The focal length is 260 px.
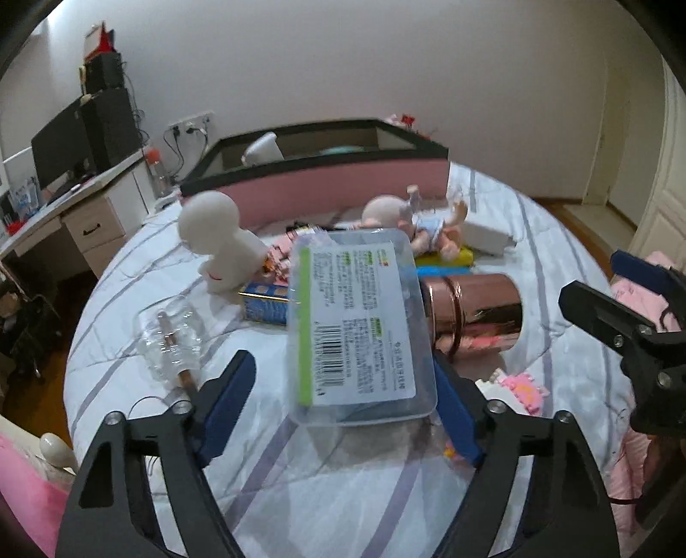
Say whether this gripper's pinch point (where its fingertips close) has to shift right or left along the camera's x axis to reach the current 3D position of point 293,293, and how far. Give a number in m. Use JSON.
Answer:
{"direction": "left", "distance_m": 0.019}

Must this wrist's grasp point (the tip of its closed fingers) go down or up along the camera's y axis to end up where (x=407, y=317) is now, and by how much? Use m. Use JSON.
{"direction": "up", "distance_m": 0.020}

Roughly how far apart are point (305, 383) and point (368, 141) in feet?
1.44

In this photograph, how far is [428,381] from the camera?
0.10 metres

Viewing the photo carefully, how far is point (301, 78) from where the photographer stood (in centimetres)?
100.3

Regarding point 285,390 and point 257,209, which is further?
point 257,209

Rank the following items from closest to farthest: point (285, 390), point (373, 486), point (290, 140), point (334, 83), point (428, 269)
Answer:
1. point (373, 486)
2. point (285, 390)
3. point (428, 269)
4. point (290, 140)
5. point (334, 83)

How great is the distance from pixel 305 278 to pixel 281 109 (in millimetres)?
1331

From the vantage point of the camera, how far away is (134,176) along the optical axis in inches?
33.60

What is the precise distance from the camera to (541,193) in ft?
5.84

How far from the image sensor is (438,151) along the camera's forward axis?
9.46 inches

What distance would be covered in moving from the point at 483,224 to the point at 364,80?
1.33m

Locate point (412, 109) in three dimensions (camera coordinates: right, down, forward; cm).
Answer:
(42.4, -97.6, 121.3)

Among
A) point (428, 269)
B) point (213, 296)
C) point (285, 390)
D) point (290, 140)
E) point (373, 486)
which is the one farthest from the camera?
point (290, 140)

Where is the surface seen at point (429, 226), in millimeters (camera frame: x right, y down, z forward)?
(65, -39, 175)

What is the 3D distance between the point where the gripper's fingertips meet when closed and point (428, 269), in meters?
0.08

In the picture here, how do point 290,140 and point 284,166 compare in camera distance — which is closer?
point 284,166

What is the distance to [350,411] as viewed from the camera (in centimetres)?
9.2

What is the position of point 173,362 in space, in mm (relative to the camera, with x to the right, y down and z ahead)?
(-101, 49, 135)

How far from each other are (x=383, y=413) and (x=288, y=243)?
5.08 inches

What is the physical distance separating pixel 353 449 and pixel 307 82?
1414 millimetres

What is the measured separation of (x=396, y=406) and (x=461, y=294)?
60mm

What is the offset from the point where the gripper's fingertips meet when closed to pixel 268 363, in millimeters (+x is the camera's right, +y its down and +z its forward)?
(-37, 9, 6)

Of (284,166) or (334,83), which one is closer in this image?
(284,166)

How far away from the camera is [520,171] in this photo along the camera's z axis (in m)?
1.60

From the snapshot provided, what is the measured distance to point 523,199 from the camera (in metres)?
0.28

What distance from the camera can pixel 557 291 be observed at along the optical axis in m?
0.16
